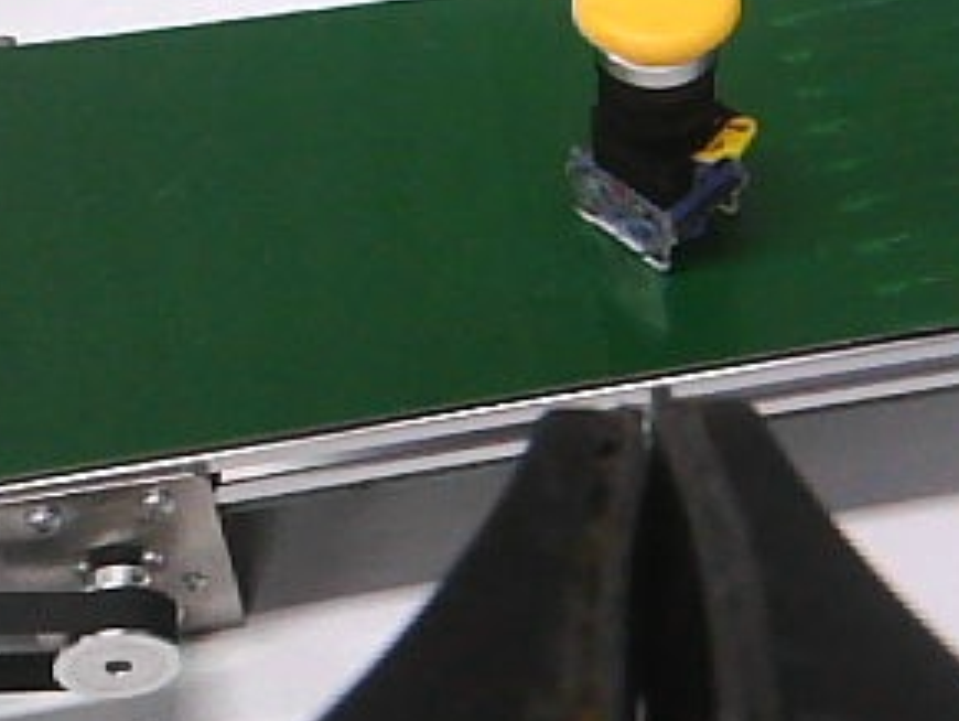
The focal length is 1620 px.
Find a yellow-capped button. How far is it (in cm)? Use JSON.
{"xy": [653, 4], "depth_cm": 35.0}
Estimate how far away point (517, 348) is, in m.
0.385
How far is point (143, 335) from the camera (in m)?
0.388
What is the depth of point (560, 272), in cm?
40.1
